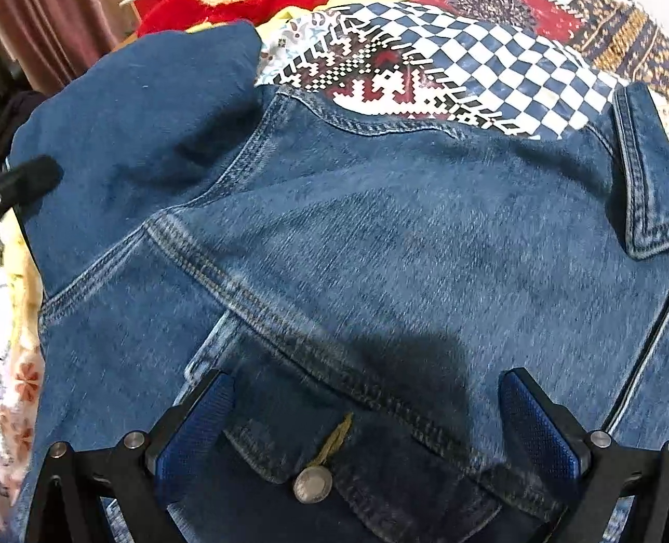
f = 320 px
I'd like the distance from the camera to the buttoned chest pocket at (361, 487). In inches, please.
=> 3.8 inches
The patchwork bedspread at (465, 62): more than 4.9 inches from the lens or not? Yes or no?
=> Yes
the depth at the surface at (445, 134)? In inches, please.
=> 6.3 inches
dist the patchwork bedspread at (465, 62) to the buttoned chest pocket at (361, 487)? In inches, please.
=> 9.9 inches
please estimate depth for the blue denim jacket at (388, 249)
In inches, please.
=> 5.2 inches
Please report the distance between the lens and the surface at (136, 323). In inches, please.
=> 5.2 inches
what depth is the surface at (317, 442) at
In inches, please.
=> 4.2 inches
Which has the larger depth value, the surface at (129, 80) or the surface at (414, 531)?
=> The surface at (129, 80)
